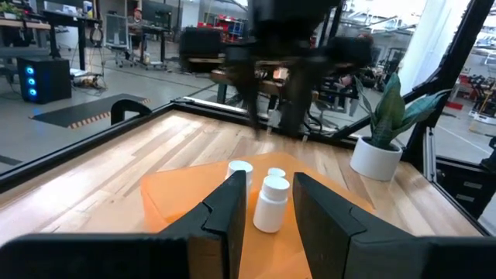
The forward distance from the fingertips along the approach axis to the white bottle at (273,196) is 8 in.
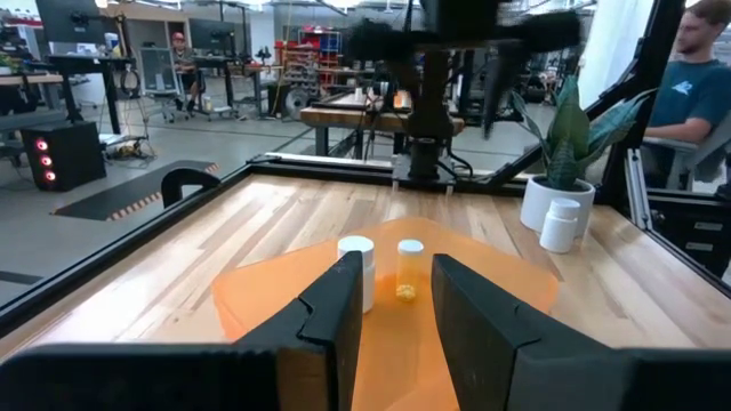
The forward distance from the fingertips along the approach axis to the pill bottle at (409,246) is 10 in.
